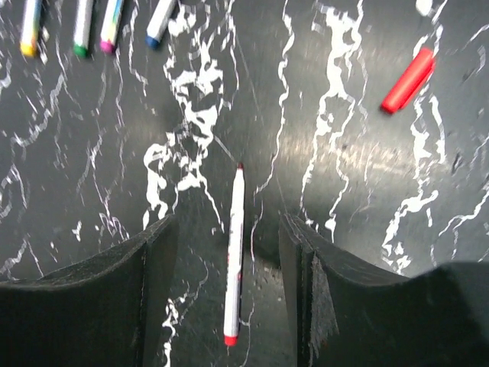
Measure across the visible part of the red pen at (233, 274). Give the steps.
Physical size ~ 13.6 cm
Edges: (230, 346), (239, 164)
Apparent size = sqrt((239 - 230)**2 + (346 - 164)**2) = 182 px
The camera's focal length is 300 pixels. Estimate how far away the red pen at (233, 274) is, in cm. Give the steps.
Distance = focal length * physical size / apparent size = 300 * 13.6 / 182 = 22.4 cm
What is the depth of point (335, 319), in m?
0.065
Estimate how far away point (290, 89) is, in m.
0.220
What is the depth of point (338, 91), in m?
0.212
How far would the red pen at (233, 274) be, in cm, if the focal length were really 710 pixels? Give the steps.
Distance = focal length * physical size / apparent size = 710 * 13.6 / 182 = 53.1 cm
